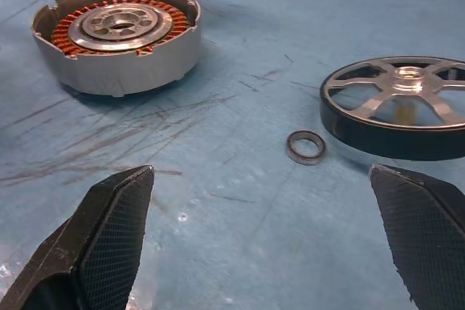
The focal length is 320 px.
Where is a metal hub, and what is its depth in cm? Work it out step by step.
Location: (126, 27)
Endpoints: (69, 29), (171, 25)
Size in the image = sqrt((171 - 69)^2 + (29 - 25)^2) = 102 px
Actual size ≈ 6.2 cm
Depth = focal length * actual size / size in the image = 320 * 6.2 / 102 = 19.5 cm
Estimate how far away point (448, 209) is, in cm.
6.9
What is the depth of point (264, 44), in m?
0.243
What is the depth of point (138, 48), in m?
0.181
